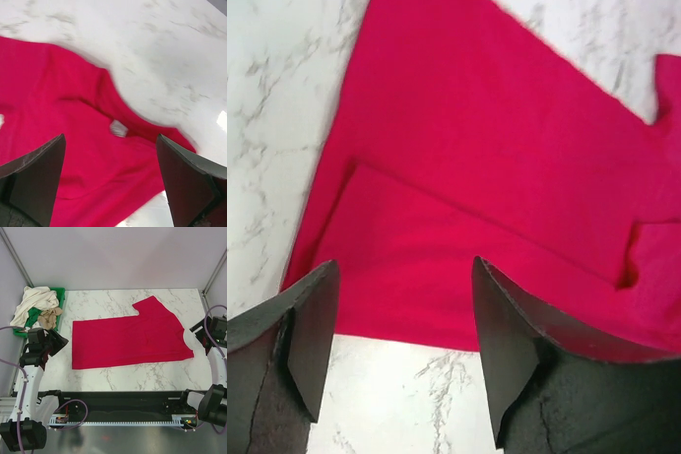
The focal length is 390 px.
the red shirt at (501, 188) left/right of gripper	right
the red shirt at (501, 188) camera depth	15.2 inches
